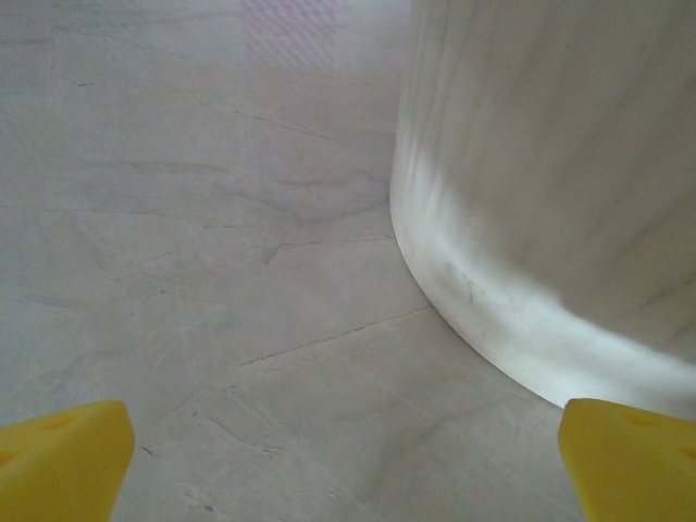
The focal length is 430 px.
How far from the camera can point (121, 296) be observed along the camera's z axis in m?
0.173

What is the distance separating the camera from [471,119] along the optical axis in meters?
0.116

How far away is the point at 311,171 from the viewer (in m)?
0.227

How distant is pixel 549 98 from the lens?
9.2 cm

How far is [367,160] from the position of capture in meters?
0.235

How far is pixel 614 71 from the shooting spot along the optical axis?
0.258ft

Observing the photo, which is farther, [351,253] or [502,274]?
[351,253]

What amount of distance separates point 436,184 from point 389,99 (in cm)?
15.2

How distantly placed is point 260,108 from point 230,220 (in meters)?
0.093

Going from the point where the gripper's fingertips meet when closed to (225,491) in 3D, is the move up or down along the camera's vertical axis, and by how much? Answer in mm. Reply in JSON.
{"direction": "down", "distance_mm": 37}

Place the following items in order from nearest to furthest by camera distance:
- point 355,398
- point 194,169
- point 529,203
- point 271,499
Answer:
point 529,203 → point 271,499 → point 355,398 → point 194,169

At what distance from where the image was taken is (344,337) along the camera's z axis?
6.64 inches

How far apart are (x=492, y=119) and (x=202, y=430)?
13.1 cm

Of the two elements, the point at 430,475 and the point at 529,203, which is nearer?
the point at 529,203

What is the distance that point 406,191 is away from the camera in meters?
0.170

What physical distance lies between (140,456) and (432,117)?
0.143 meters

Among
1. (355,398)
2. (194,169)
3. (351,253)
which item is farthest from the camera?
(194,169)

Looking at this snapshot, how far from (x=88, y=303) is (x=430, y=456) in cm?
14.2

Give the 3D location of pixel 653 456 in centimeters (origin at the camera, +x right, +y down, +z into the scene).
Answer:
(4.9, 3.0, 6.6)

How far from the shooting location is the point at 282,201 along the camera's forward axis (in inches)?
8.34

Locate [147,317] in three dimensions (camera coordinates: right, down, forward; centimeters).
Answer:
(-7.7, 2.2, 16.8)

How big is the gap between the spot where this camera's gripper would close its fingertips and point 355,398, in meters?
0.063

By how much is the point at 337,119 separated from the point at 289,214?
0.084m

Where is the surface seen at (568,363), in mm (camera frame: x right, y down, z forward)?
(71, 32, 133)

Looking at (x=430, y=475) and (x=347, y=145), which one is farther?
(x=347, y=145)

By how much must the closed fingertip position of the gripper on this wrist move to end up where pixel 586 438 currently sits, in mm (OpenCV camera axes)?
(48, 0, -9)

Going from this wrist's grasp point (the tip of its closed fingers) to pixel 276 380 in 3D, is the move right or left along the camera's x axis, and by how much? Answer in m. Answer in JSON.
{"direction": "left", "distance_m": 0.025}
